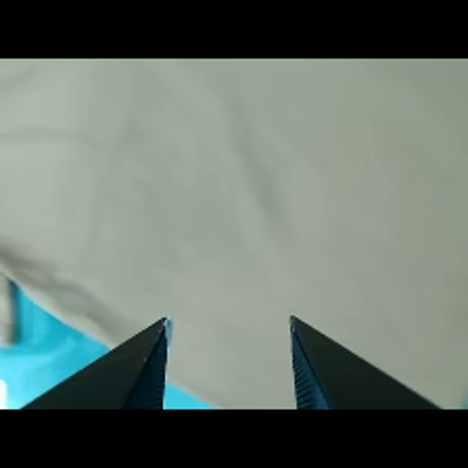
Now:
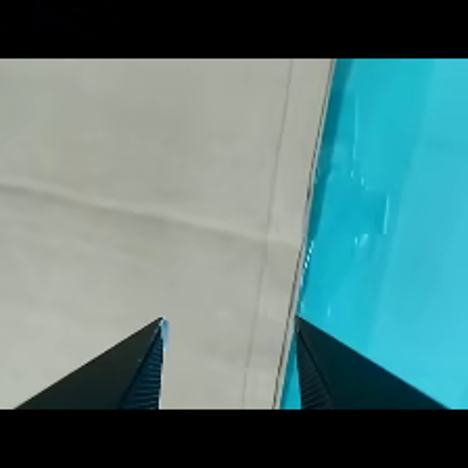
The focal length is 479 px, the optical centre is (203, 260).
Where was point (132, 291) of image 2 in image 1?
[296, 255]
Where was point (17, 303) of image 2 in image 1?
[186, 261]
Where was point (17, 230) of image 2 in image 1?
[195, 191]
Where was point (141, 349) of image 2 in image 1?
on the gripper
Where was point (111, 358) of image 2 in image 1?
on the gripper
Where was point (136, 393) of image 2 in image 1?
on the gripper
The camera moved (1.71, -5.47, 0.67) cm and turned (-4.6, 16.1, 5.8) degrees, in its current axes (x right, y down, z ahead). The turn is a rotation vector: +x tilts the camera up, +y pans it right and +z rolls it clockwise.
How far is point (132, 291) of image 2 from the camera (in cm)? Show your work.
Same point in image 1: (296, 255)
Lens distortion: small
Without the rotation = (296, 255) rotated by (4.6, -16.1, -5.8) degrees = (157, 214)
Disparity in y = 214 - 291 = -77 px
Pixels from centre = 214 - 260 = -46 px
Depth = (focal length × move down - pixels from centre × move ahead) / disparity = (479 × (-5.47) - (-46) × 0.67) / (-77) = (-2620.13 - (-30.82)) / (-77) = -2589.31 / (-77) = 33.6 cm
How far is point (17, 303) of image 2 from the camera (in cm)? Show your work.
Same point in image 1: (186, 261)
Lens distortion: small
Without the rotation = (186, 261) rotated by (4.6, -16.1, -5.8) degrees = (44, 230)
Disparity in y = 230 - 303 = -73 px
Pixels from centre = 230 - 260 = -30 px
Depth = (focal length × move down - pixels from centre × move ahead) / disparity = (479 × (-5.47) - (-30) × 0.67) / (-73) = (-2620.13 - (-20.1)) / (-73) = -2600.03 / (-73) = 35.6 cm
